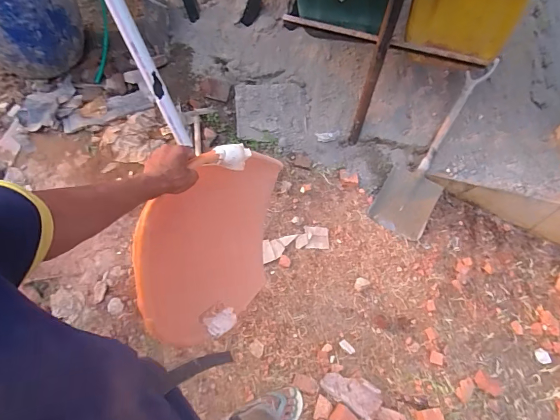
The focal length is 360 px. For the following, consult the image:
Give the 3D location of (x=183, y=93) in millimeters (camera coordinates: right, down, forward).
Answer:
(-457, -555, 1702)

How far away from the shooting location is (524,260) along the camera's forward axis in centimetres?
158.7

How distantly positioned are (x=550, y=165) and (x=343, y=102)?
2.955 feet

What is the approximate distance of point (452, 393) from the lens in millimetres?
1248

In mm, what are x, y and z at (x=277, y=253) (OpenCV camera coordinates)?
(-10, 170, 1441)

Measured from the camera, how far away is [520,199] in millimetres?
1486

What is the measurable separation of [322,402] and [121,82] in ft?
5.129

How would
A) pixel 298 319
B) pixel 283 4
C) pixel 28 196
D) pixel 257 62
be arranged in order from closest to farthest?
pixel 28 196 → pixel 298 319 → pixel 283 4 → pixel 257 62

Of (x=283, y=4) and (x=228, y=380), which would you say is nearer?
(x=228, y=380)

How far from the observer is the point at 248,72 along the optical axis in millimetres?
1673

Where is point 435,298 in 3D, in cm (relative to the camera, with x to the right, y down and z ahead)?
(59.8, 33.9, 140.3)

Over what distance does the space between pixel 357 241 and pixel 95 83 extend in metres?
1.410

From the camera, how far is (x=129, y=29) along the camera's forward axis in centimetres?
125.0

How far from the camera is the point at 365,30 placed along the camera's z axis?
1176 mm

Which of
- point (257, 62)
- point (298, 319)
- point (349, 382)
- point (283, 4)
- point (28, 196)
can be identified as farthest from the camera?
point (257, 62)

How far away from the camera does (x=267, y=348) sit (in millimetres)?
1269

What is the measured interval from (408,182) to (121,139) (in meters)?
1.270

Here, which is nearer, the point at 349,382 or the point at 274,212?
the point at 349,382

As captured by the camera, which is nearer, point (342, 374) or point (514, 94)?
point (342, 374)

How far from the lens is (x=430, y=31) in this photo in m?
1.116

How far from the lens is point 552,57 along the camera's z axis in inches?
59.42

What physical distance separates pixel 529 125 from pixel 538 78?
0.664ft

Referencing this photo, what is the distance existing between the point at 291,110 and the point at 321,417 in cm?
120.0
